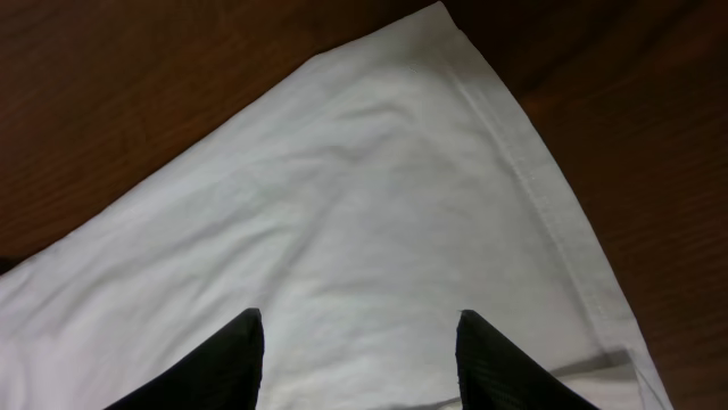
Robot self-check: advance 58 mm in gripper direction; still short of the white cloth @ (367,211)?
yes
Is the robot's tool lined up with the white cloth @ (367,211), allowing 15 mm of error?
no
